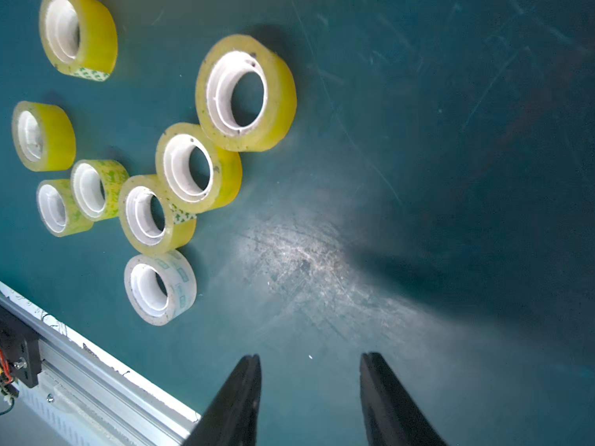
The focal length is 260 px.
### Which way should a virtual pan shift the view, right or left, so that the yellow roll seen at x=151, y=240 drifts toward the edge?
right

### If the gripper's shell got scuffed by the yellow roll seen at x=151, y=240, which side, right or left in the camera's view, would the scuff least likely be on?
right

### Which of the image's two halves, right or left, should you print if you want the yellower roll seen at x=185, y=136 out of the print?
right

